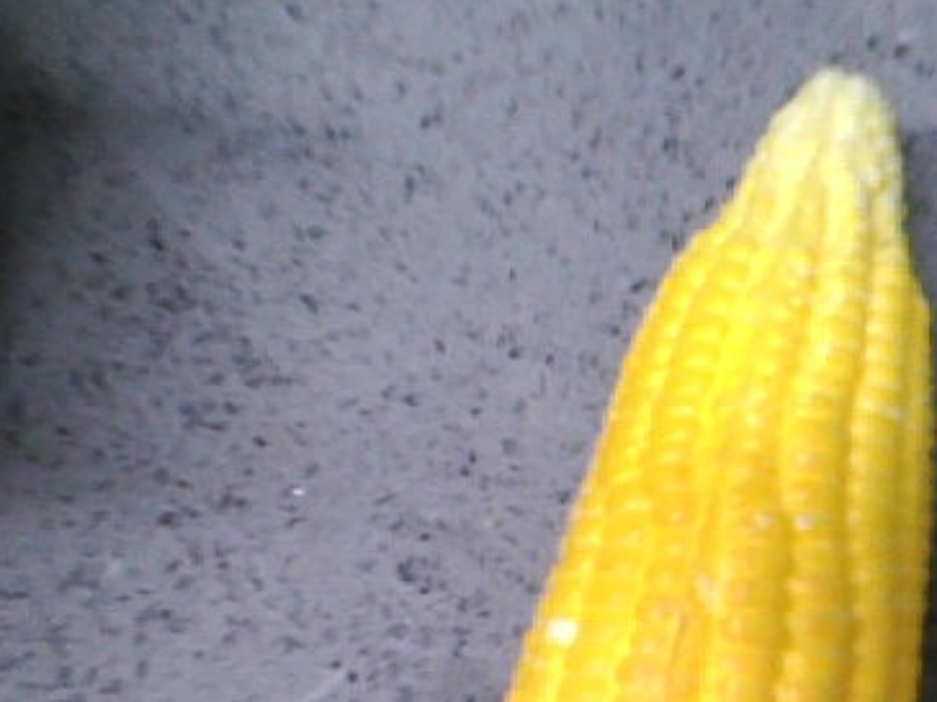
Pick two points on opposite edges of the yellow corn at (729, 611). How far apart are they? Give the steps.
True size ≈ 4.5 cm
Edges: (547, 590), (920, 633)
Size in pixels = √((920 − 547)² + (633 − 590)²) = 375 px
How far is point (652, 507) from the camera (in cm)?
15.1
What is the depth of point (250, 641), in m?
0.199
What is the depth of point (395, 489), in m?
0.203
